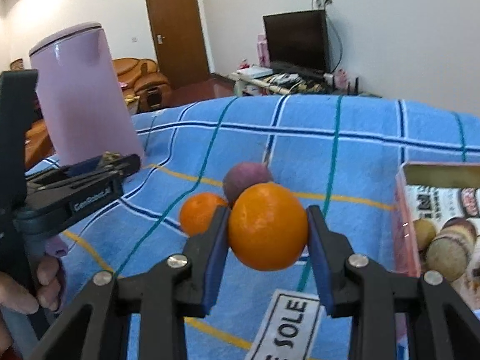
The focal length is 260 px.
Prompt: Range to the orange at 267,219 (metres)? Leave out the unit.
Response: 0.099

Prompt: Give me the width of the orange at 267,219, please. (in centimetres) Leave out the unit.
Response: 3.4

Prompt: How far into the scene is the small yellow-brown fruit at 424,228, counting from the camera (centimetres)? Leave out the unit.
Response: 16.2

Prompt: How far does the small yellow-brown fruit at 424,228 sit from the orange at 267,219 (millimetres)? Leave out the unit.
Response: 141

